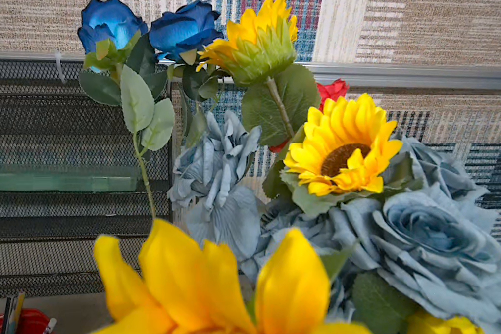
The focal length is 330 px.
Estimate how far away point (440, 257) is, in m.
0.16
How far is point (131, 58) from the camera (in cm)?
29.6
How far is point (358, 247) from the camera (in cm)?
18.0
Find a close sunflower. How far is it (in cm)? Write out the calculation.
Location: (256, 52)
Endpoints: (237, 22), (267, 78)
Apparent span = sqrt((267 - 237)**2 + (78 - 22)**2) = 64 px
Actual span ~ 4.3 cm
Distance from the camera = focal length * actual span / apparent span = 330 * 4.3 / 64 = 22.2 cm
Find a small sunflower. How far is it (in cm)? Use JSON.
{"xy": [348, 171], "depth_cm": 18.1}
